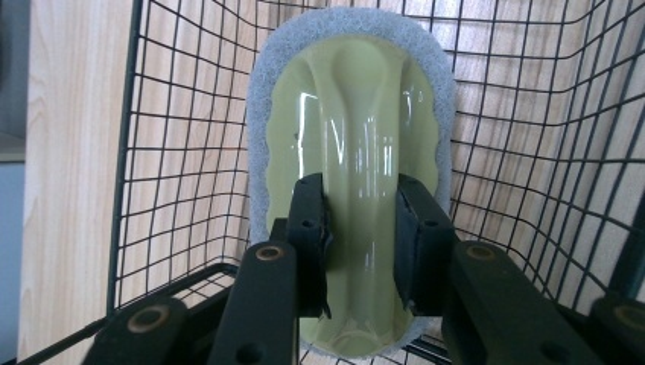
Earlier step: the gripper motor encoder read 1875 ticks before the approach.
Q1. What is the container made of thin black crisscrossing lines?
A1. A wire mesh basket

Q2. What's the camera's distance to point (446, 99), in m? Round it. Leave out the unit.
A2. 0.10

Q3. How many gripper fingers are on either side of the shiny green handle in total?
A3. There are two gripper fingers, one on each side.

Q4. Checking: how far is point (566, 236) from my camera right now, in m? Round it. Leave out the unit.
A4. 0.14

Q5. Estimate how far from the lens the scrubber at pixel (353, 99) is. [m] Round it. Leave out the unit.
A5. 0.09

Q6. Depth order question: does point (119, 338) come after point (452, 163) going away from the camera? Return a boolean.
A6. False

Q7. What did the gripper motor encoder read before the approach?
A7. It read 1875 ticks.

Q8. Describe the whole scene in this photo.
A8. A black two-fingered gripper is at the shiny olive-green handle of a scrubber with a grey spongy pad. The scrubber is in a black wire basket, which sits on a light wood-grain surface.

